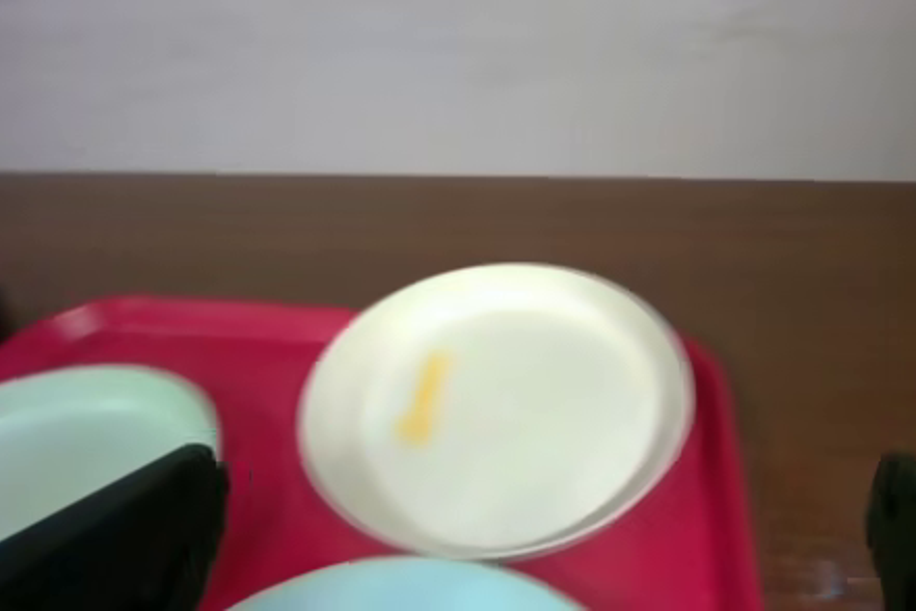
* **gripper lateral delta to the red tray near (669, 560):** 5 centimetres to the right
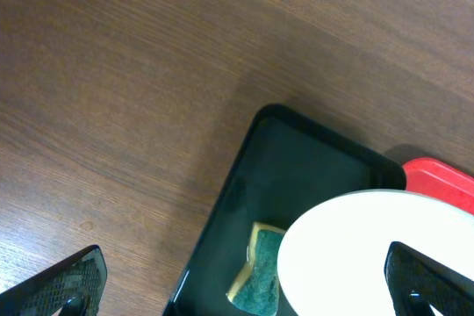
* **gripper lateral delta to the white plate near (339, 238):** 6 centimetres to the right
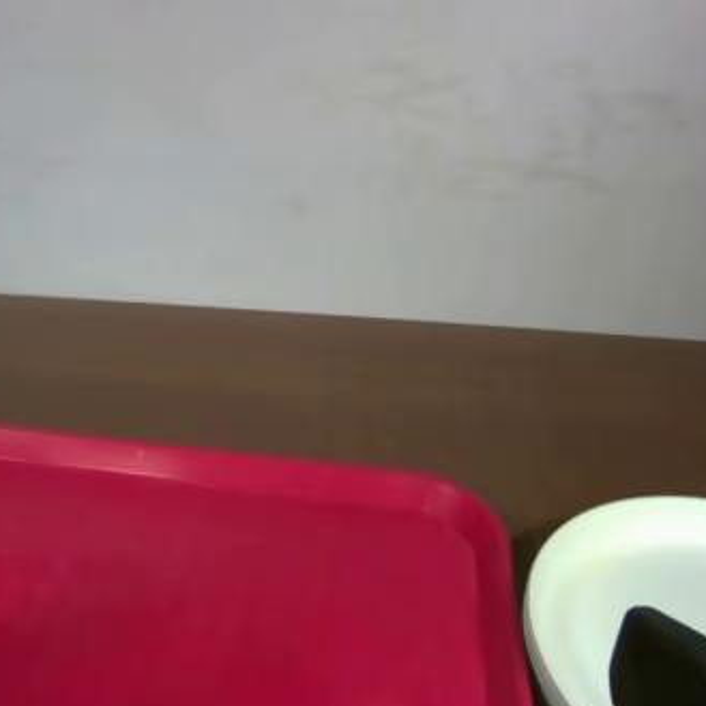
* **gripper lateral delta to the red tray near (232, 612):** 2 centimetres to the left
